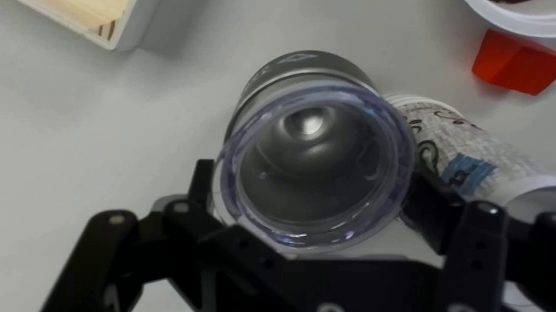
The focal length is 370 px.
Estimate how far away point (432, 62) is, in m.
0.276
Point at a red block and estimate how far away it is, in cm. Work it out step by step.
Location: (514, 64)
Opposite edges: (507, 89), (525, 45)
Size in the image = sqrt((525 - 507)^2 + (89 - 45)^2) = 48 px
Real size: about 3.3 cm
Depth = focal length * real size / size in the image = 370 * 3.3 / 48 = 25.4 cm
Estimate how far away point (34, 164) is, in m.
0.290
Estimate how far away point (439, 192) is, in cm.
12.8
